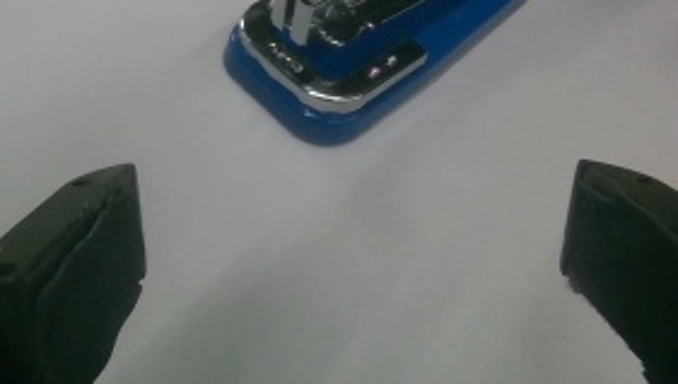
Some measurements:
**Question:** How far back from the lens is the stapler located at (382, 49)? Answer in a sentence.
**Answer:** That's 174mm.

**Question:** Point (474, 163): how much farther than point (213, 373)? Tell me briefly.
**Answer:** Approximately 48mm.

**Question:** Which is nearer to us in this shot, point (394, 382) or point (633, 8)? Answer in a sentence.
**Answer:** Point (394, 382) is closer to the camera.

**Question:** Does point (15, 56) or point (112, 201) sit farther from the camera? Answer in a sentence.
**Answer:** Point (15, 56) is farther.

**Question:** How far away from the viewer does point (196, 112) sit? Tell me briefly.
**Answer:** Close to 167mm.

